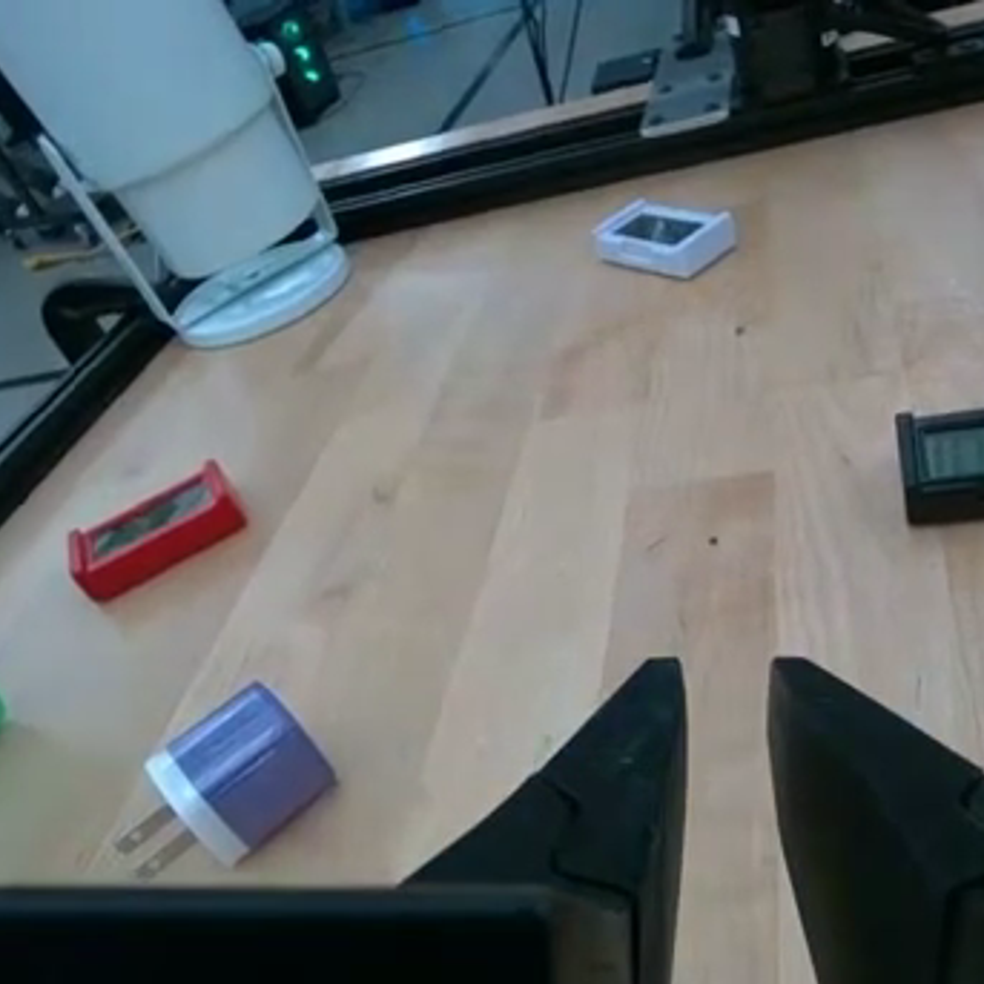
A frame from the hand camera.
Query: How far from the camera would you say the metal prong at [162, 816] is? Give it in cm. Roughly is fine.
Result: 24
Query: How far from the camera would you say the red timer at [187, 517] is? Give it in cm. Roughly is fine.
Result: 35
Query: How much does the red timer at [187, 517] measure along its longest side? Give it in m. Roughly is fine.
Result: 0.06
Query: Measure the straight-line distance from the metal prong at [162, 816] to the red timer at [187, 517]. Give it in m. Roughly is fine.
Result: 0.14
